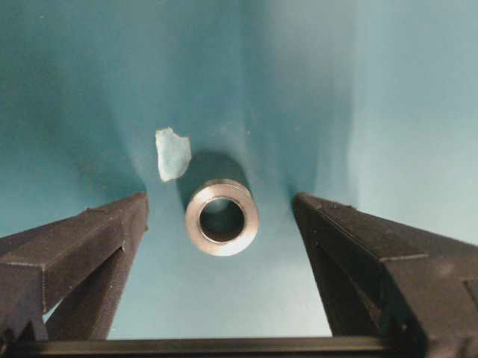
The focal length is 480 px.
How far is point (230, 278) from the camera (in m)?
0.17
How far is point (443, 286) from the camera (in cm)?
8.1
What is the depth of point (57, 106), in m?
0.16
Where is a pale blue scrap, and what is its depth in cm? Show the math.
Location: (172, 153)
Edges: (171, 127), (176, 178)
Apparent size = √((176 − 171)² + (178 − 127)²) = 51 px
Real size ≈ 1.8 cm
Distance = focal length × real size ÷ apparent size = 480 × 1.8 ÷ 51 = 16.9 cm
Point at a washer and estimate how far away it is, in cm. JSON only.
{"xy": [222, 218], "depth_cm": 16.7}
